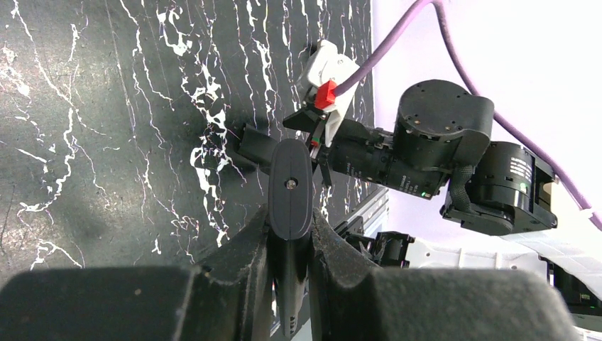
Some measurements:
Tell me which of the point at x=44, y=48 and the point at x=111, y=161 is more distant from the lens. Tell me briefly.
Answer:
It would be the point at x=111, y=161.
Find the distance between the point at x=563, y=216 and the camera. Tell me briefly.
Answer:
The depth is 28 cm.
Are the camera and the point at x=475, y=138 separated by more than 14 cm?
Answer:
yes
